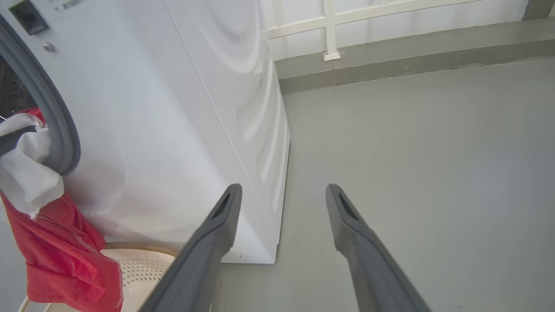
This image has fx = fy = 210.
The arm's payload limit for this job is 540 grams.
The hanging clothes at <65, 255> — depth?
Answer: The camera sees the hanging clothes at <65, 255> at a depth of 0.300m.
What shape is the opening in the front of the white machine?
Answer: The opening looks round, though only part of it is in view.
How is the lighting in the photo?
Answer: Fairly bright and even
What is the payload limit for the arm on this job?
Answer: 540 grams
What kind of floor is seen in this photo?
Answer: It is a smooth, plain grey floor.
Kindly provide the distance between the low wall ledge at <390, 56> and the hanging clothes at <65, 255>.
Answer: The real-world distance between the low wall ledge at <390, 56> and the hanging clothes at <65, 255> is approximately 1.185m.
